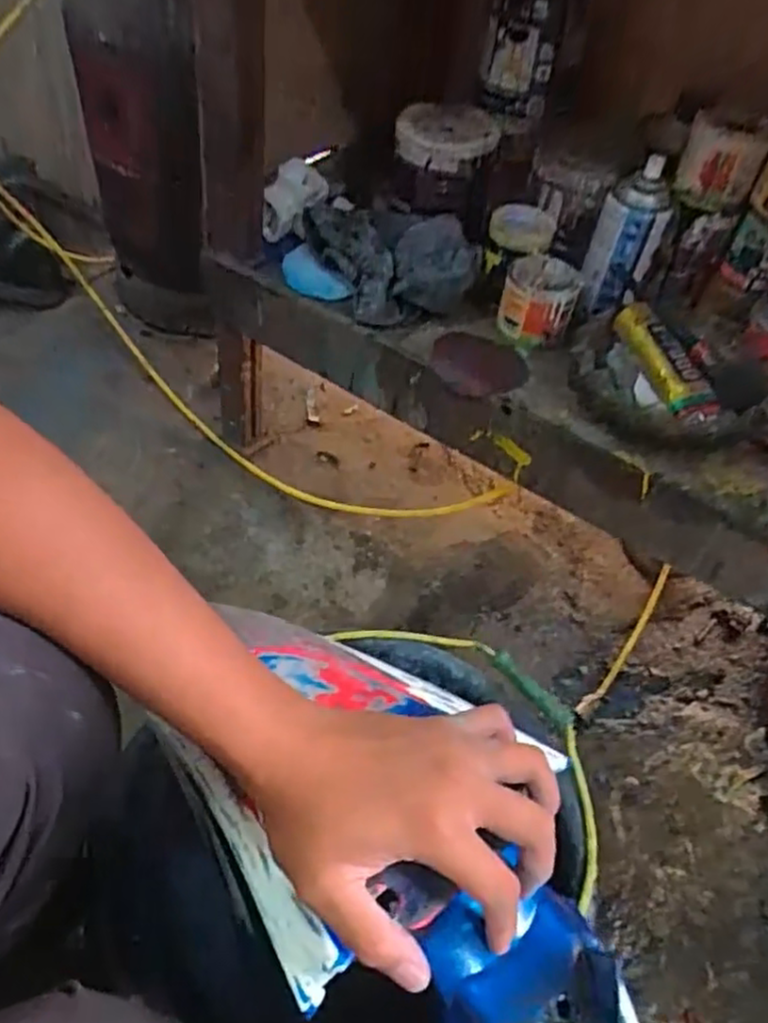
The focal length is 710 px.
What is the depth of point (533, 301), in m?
0.69
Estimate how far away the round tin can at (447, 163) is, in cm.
74.0
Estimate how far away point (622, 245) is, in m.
0.68
